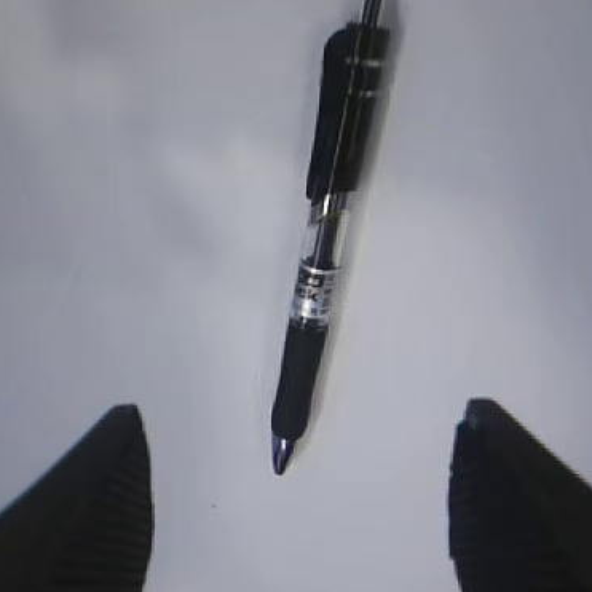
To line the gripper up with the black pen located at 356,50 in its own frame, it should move 2 cm right and 4 cm up.
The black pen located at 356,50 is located 11 cm from the end effector's fingertips.
